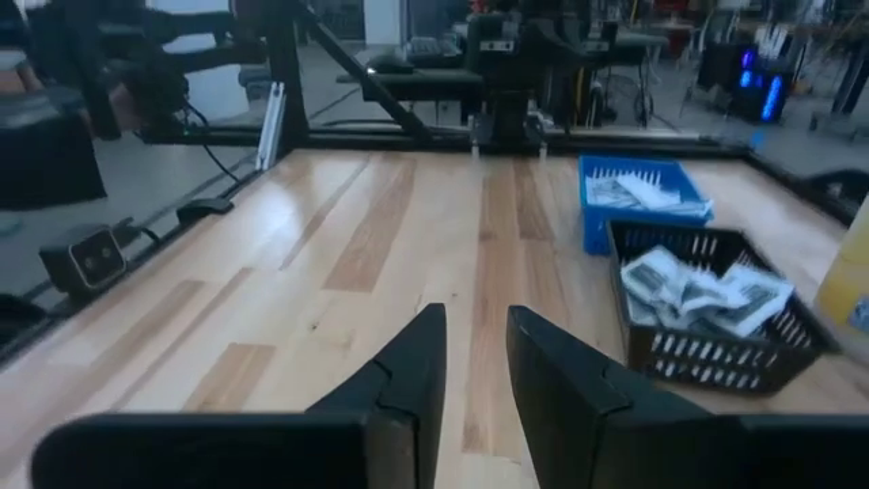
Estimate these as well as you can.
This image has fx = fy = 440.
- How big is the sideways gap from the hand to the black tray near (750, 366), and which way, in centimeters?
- right by 17.2 centimeters
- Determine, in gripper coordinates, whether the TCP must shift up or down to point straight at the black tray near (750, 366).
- down
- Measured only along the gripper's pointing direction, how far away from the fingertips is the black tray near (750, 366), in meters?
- 0.120 meters
